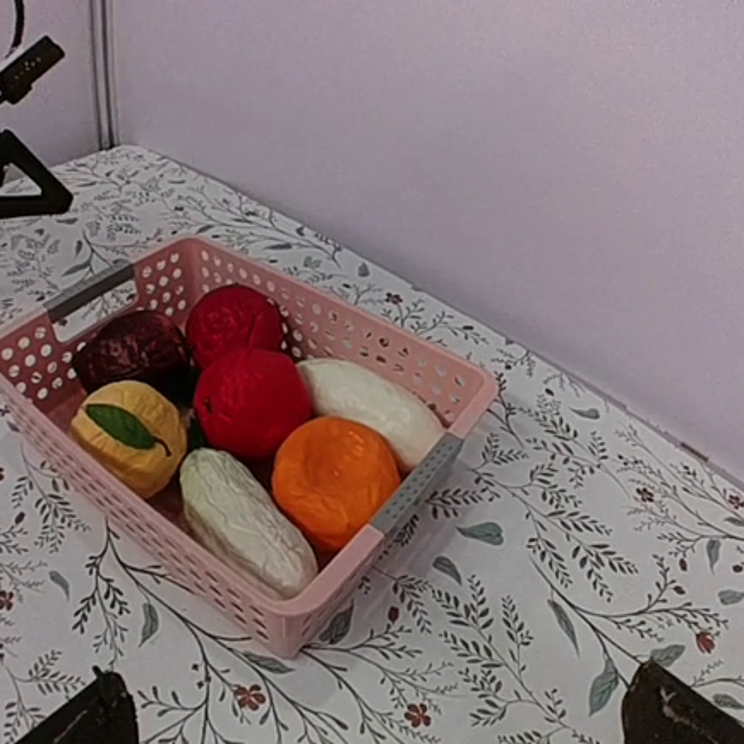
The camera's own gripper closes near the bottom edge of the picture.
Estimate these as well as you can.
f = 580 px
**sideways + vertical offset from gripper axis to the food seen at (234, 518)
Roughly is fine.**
Left: 3 in / down: 4 in.

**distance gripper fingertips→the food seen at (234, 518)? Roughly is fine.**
9 in.

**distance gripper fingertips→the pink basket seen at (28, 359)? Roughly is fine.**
15 in.

